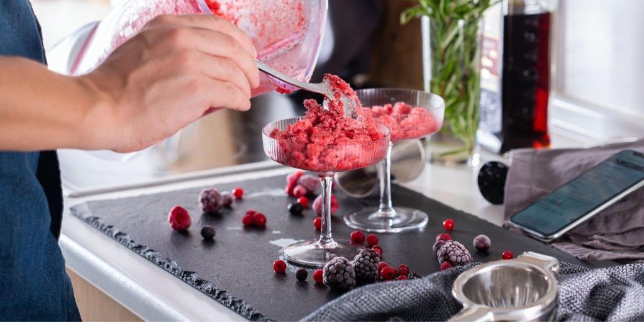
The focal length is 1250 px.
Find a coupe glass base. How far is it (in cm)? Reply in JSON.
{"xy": [387, 219], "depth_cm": 108.9}
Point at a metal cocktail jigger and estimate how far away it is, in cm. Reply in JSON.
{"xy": [399, 170], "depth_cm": 119.5}
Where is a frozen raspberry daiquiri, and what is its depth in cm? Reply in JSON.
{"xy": [325, 159], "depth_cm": 95.6}
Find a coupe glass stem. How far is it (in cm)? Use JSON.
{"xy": [385, 183], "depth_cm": 112.1}
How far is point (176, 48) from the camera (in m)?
0.810
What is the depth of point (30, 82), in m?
0.773
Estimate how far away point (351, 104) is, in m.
0.982
